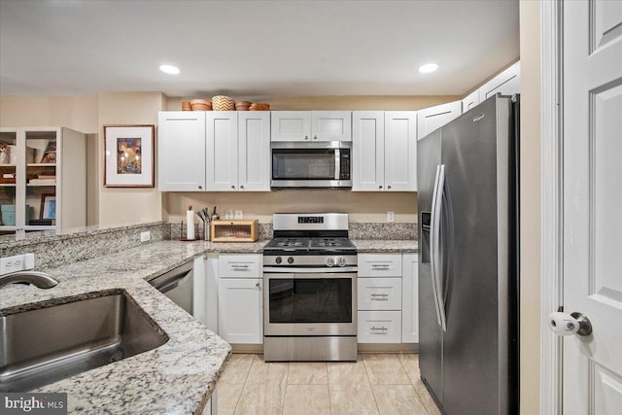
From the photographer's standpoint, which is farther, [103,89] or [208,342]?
[103,89]

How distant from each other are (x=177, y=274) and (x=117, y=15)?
167 centimetres

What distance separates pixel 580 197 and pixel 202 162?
2785mm

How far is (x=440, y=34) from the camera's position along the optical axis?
2037mm

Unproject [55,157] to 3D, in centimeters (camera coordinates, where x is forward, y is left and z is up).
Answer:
(304, 257, 50)

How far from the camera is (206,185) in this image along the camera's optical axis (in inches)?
116

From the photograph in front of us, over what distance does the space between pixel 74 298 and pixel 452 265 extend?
1.68 meters

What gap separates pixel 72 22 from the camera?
1913 mm

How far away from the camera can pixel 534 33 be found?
41.5 inches

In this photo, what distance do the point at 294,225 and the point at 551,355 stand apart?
237 centimetres

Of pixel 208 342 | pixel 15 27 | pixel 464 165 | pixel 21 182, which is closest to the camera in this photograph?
pixel 208 342

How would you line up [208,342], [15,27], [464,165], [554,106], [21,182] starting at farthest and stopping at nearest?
1. [21,182]
2. [15,27]
3. [464,165]
4. [554,106]
5. [208,342]

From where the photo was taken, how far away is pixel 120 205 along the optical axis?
3.14 meters

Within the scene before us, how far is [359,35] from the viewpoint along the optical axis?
204 centimetres

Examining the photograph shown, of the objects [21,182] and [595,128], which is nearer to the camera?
[595,128]

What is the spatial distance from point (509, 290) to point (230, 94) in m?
2.95

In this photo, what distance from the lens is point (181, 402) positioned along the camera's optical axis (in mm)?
516

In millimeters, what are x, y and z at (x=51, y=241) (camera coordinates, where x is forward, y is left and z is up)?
(1657, 1422, -187)

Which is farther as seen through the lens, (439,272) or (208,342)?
(439,272)

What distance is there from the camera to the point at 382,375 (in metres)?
2.29

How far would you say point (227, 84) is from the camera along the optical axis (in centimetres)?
287

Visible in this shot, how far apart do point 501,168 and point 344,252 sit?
4.89 ft

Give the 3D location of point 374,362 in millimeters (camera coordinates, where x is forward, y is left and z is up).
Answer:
(2500, -527, -1279)
